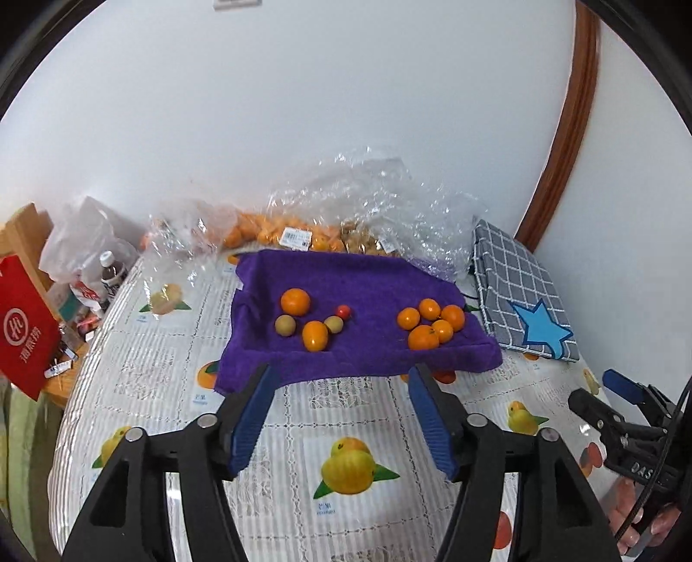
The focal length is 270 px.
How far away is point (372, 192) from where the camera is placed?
0.500m

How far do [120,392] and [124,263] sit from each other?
12.60 inches

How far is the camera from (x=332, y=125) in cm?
43.6

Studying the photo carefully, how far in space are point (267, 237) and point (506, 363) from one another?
47.6 centimetres

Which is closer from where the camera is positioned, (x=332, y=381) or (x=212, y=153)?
(x=332, y=381)

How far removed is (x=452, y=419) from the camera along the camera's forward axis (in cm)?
7.4

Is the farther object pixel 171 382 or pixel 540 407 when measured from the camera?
pixel 540 407

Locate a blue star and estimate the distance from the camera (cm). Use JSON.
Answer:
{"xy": [545, 330], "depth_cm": 39.5}

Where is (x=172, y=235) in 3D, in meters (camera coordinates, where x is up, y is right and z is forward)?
(0.109, -0.284, 0.372)

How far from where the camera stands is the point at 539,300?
45.6cm

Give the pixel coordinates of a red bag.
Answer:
[26,329]

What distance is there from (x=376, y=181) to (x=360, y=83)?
0.692ft

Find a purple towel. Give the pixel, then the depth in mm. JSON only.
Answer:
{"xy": [359, 355], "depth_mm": 293}

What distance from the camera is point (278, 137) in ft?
1.438

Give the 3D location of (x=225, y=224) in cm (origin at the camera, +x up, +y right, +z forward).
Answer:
(13.9, -21.1, 44.0)

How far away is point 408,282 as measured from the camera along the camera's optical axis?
1.522 ft

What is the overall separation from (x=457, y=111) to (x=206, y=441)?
2.098ft

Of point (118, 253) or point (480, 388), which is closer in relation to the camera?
point (480, 388)

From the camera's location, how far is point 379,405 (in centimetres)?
28.7

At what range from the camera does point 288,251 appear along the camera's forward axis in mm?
427

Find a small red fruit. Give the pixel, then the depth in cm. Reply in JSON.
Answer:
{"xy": [343, 310], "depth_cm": 36.2}
